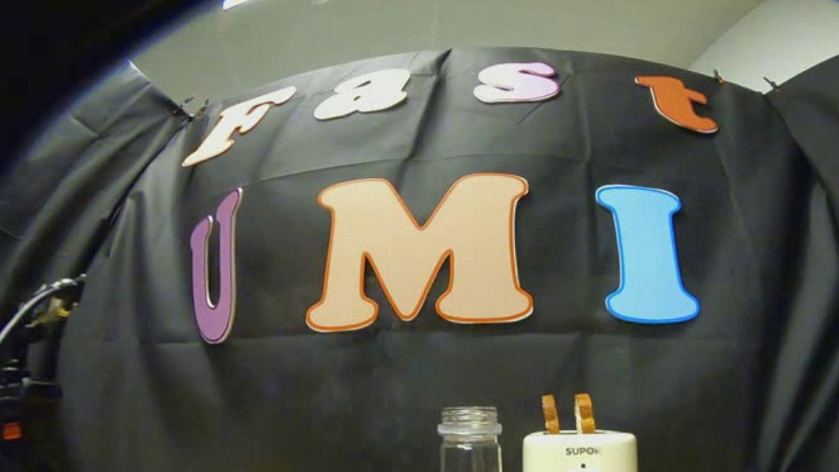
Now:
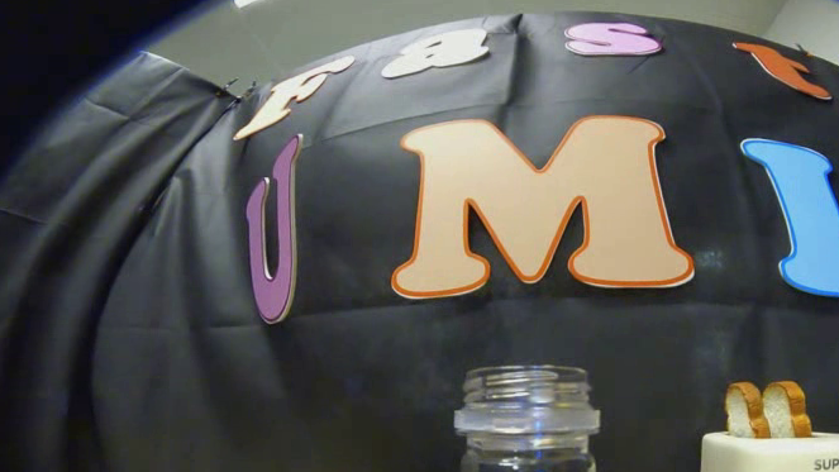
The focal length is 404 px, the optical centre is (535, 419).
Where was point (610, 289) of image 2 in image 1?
[467, 324]
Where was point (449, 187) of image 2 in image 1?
[352, 241]
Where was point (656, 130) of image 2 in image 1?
[521, 186]
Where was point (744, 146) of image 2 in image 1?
[599, 193]
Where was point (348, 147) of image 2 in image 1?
[278, 192]
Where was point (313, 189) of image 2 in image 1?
[248, 229]
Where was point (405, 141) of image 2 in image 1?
[321, 196]
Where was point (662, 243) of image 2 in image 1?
[509, 286]
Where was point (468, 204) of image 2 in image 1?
[365, 256]
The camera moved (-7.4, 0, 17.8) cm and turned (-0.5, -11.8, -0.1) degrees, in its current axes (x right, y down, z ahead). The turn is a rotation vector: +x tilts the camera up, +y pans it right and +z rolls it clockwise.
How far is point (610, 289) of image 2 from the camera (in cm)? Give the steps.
Same point in image 1: (467, 324)
Lens distortion: too large to triangulate
Estimated depth ≈ 47.2 cm
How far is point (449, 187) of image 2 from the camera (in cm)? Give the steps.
Same point in image 1: (352, 241)
Lens distortion: too large to triangulate
Estimated depth ≈ 47.1 cm
